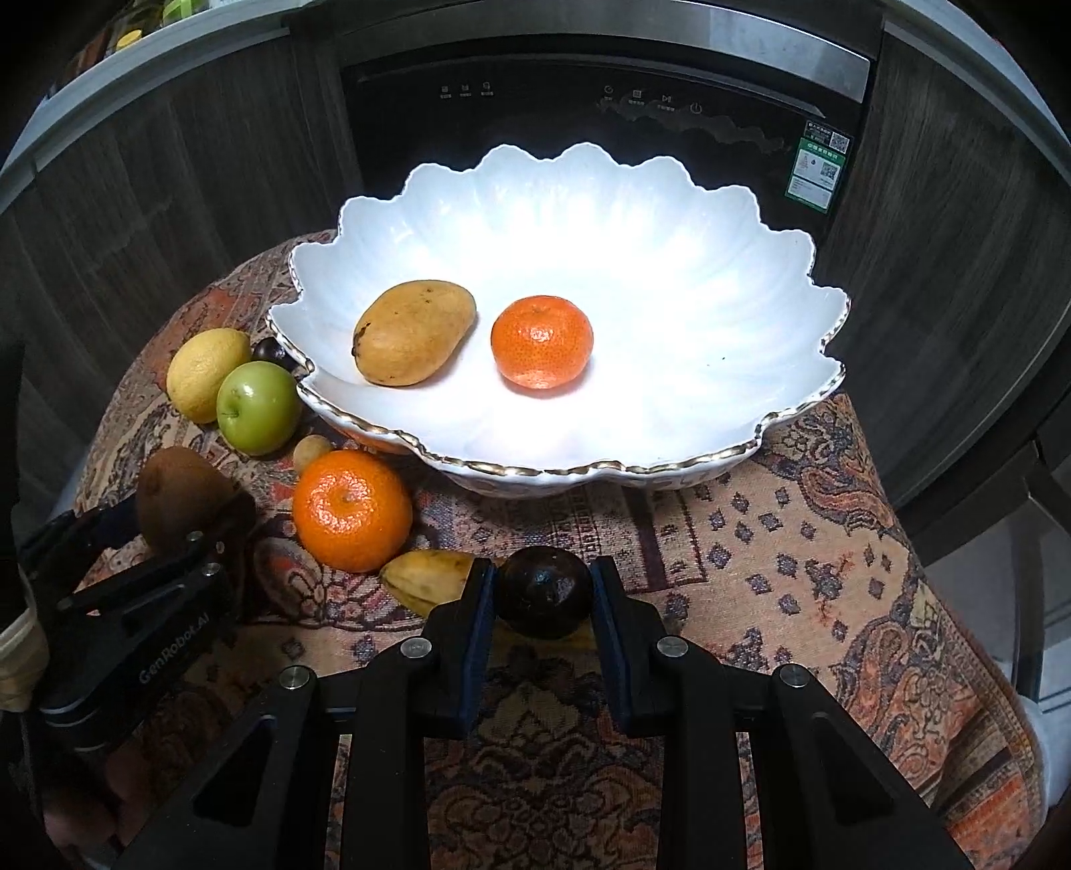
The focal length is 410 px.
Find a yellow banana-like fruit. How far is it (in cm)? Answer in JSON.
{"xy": [428, 578], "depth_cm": 13.4}
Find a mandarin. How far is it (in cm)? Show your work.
Position in the image: (542, 342)
Opposite edges: (491, 347), (593, 339)
Apparent size = √((593 - 491)² + (347 - 339)²) = 102 px
Real size ≈ 4.5 cm
Depth = focal length × real size / apparent size = 410 × 4.5 / 102 = 18.1 cm
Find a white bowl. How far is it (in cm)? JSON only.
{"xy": [669, 221], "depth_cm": 24.3}
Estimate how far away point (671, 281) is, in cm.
23.8
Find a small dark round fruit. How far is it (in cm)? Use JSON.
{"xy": [544, 589], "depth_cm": 10.4}
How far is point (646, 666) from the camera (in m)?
0.072
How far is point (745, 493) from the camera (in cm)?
17.0
